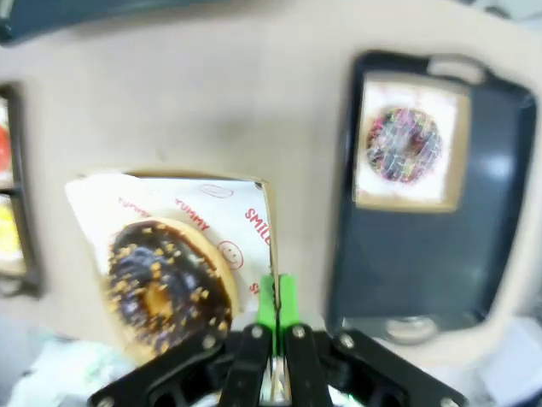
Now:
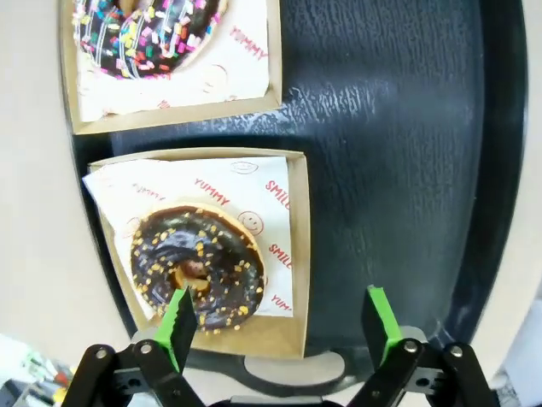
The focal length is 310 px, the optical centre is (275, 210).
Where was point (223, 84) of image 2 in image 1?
[425, 189]
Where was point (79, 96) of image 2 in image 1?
[359, 182]
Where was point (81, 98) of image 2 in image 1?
[360, 183]
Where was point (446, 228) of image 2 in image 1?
[488, 253]
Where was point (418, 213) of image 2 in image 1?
[478, 246]
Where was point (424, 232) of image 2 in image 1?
[479, 255]
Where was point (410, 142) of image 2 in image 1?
[480, 216]
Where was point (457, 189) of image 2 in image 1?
[494, 236]
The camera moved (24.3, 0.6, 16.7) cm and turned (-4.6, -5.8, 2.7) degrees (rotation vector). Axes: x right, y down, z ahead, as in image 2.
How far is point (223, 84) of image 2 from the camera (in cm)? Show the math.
Same point in image 1: (425, 189)
Lens distortion: too large to triangulate
Depth by eye ≈ 15.6 cm
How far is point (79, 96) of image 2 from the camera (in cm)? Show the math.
Same point in image 1: (359, 182)
Lens distortion: too large to triangulate
Depth by eye ≈ 15.3 cm
